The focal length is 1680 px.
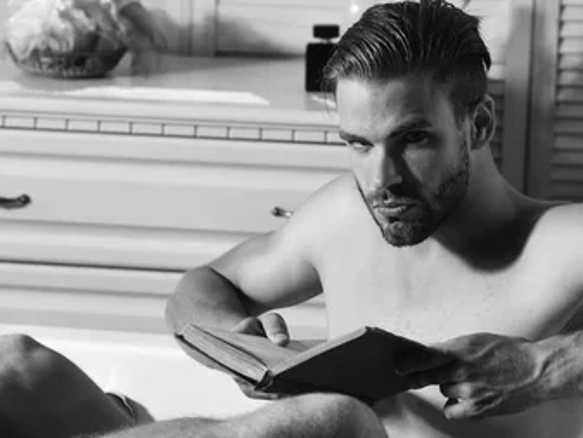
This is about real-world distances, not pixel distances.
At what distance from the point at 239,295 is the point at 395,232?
1.31 feet

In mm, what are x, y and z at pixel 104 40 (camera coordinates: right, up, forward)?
(-328, 313, 2953)

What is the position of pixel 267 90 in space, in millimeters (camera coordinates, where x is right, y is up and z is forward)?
(-42, 221, 2892)

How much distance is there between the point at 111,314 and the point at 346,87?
3.54ft

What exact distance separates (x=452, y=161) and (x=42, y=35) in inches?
46.9

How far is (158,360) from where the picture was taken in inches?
88.0

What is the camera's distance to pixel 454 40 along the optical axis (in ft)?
6.40

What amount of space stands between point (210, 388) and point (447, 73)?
1.88 feet

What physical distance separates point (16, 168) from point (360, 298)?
925 millimetres

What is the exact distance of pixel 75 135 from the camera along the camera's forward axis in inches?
111

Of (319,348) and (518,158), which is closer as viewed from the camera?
(319,348)

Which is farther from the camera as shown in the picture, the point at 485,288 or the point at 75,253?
the point at 75,253

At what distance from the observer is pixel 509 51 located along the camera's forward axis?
3.10 m

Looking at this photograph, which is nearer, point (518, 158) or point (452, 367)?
point (452, 367)

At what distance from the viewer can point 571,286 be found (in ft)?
6.42

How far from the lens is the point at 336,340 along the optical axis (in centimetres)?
170

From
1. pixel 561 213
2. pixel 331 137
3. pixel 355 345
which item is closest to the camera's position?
pixel 355 345

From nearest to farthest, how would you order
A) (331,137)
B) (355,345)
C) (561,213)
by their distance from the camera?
(355,345) < (561,213) < (331,137)

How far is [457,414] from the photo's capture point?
1816 millimetres

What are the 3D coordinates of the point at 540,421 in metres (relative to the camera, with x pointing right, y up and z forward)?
(0.30, -0.24, 2.01)

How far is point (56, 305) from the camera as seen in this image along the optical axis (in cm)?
291

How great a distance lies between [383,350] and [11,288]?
1311 millimetres

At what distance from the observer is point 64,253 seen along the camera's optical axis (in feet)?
9.44
